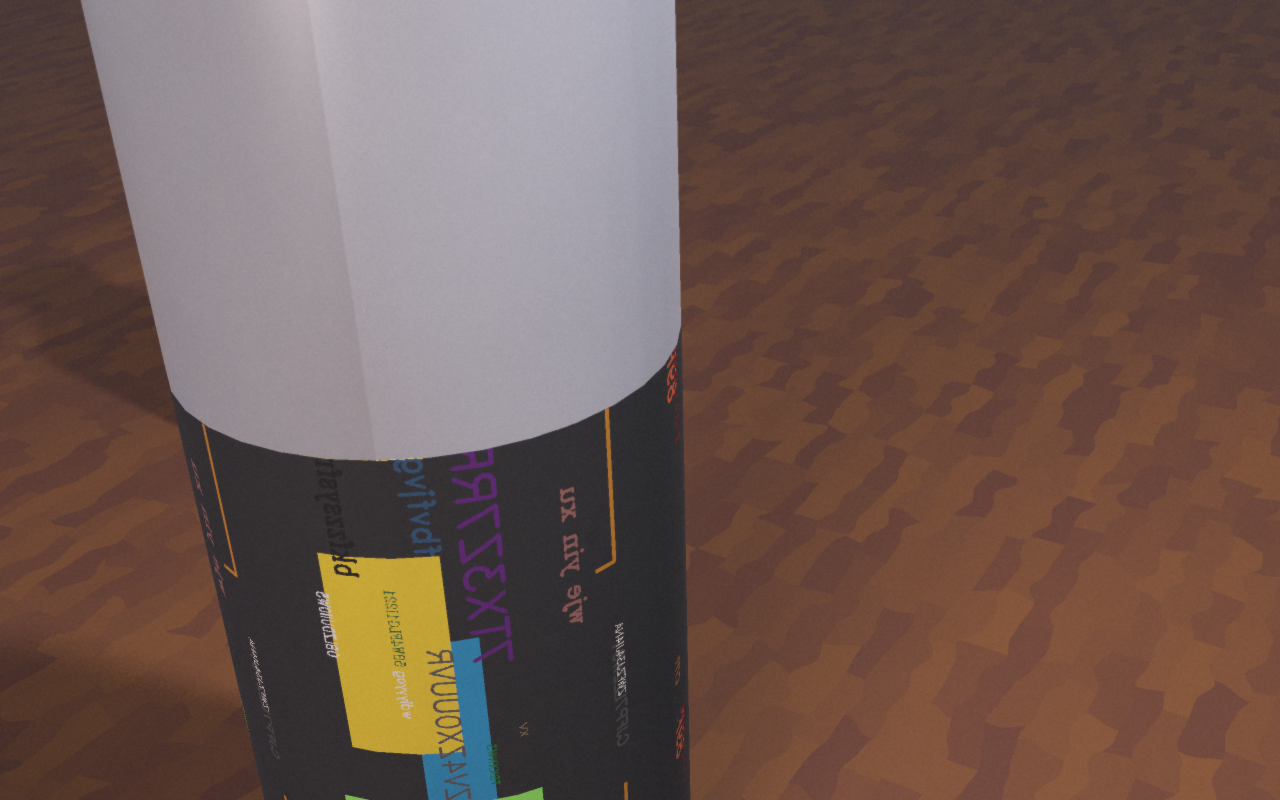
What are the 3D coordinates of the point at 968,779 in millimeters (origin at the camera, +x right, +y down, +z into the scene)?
(85, 98, 345)

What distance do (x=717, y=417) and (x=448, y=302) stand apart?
1.101 ft

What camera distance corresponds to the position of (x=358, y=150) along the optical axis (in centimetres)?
17.2

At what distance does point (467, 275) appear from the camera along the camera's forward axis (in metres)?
0.18

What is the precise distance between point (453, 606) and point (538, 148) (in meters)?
0.07

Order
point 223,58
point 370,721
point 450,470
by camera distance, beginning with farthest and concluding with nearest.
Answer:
1. point 370,721
2. point 450,470
3. point 223,58

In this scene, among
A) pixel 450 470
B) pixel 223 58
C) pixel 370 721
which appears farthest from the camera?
pixel 370 721

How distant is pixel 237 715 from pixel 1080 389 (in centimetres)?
33.6

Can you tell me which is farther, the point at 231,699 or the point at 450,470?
the point at 231,699

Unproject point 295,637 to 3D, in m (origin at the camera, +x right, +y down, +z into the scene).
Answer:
(-0.056, 0.039, 0.216)

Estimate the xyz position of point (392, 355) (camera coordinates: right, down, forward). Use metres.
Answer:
(-0.035, -0.006, 0.186)

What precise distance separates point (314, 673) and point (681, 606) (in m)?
0.07

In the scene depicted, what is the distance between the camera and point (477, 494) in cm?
19.9

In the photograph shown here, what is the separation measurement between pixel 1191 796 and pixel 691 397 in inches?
9.72

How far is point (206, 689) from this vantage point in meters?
0.39

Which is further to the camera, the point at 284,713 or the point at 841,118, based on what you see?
the point at 841,118

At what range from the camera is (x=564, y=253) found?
0.619ft

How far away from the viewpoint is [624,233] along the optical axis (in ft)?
0.65

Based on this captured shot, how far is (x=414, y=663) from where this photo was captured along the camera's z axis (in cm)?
21.3

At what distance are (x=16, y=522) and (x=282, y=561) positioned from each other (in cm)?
30.3

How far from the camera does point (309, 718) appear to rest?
225 mm

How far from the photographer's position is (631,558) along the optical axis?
223mm

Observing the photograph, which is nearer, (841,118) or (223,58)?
(223,58)
